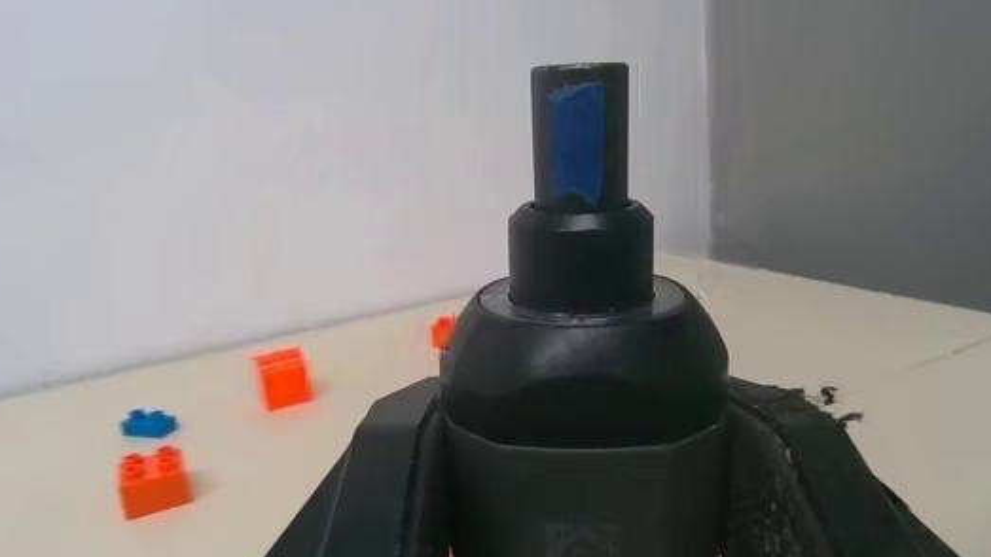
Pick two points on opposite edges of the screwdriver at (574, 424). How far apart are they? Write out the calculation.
Actual size ≈ 3.1 cm
Opposite edges: (444, 424), (726, 424)
Size in pixels = 726 - 444 = 282 px
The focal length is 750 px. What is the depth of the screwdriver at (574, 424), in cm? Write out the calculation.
Depth = focal length * actual size / size in pixels = 750 * 3.1 / 282 = 8.2 cm
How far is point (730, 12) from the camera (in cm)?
78.4
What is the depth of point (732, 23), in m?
0.785
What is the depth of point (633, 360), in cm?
7.6
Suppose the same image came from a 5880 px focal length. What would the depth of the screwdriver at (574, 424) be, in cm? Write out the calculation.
Depth = focal length * actual size / size in pixels = 5880 * 3.1 / 282 = 64.6 cm
